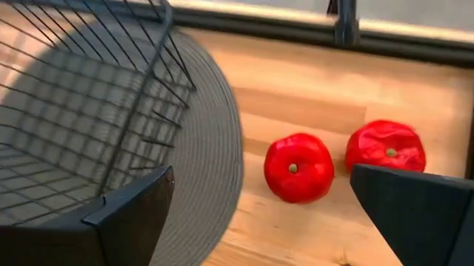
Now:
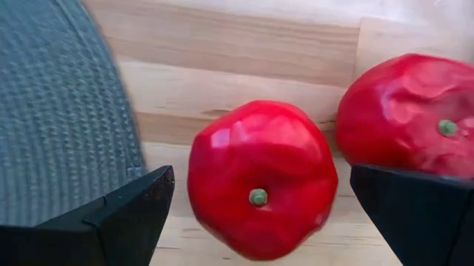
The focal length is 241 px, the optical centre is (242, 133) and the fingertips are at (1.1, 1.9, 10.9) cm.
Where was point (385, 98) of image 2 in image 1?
[360, 136]
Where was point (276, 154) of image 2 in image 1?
[303, 150]
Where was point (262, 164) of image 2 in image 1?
[296, 154]
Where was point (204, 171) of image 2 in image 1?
[271, 158]
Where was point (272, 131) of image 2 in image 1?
[303, 141]
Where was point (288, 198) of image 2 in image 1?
[306, 170]
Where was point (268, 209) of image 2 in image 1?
[297, 174]
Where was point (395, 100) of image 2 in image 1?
[365, 138]
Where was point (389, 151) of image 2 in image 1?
[359, 160]
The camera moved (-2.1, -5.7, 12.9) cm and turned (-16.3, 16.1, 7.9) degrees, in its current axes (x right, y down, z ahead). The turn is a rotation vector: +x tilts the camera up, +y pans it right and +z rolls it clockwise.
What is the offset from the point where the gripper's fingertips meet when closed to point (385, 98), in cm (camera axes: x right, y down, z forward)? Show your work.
Same point in image 1: (360, 136)
Lens distortion: small
With the camera's turn undone = (360, 136) rotated by (16.3, -16.1, -7.9) degrees = (282, 57)
Disparity in x = 282 - 385 = -103 px
Pixels from centre = 282 - 242 = 40 px
Depth = (focal length * move right - pixels from centre * move ahead) / disparity = (241 * (-2.1) - 40 * 12.9) / (-103) = (-506.1 - 516) / (-103) = -1022.1 / (-103) = 9.9 cm
Right of the camera = (x - centre x) * depth / focal length = (385 - 242) * 9.9 / 241 = 5.9 cm
Down from the camera = (y - centre y) * depth / focal length = (98 - 133) * 9.9 / 241 = -1.4 cm
Offset = (right, down, depth) - fingertips = (5.9, -1.4, 9.9) - (1.1, 1.9, 10.9) = (4.8, -3.3, -1.0) cm
Between the fingers? no
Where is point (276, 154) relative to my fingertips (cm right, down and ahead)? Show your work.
Same point in image 1: (303, 150)
Lens distortion: small
With the camera's turn undone = (303, 150) rotated by (16.3, -16.1, -7.9) degrees = (231, 77)
Disparity in y = 77 - 154 = -77 px
Pixels from centre = 77 - 133 = -56 px
Depth = (focal length * move down - pixels from centre * move ahead) / disparity = (241 * (-5.7) - (-56) * 12.9) / (-77) = (-1373.7 - (-722.4)) / (-77) = -651.3 / (-77) = 8.5 cm
Right of the camera = (x - centre x) * depth / focal length = (276 - 242) * 8.5 / 241 = 1.2 cm
Down from the camera = (y - centre y) * depth / focal length = (154 - 133) * 8.5 / 241 = 0.7 cm
Offset = (right, down, depth) - fingertips = (1.2, 0.7, 8.5) - (1.1, 1.9, 10.9) = (0.1, -1.2, -2.4) cm
Between the fingers? no
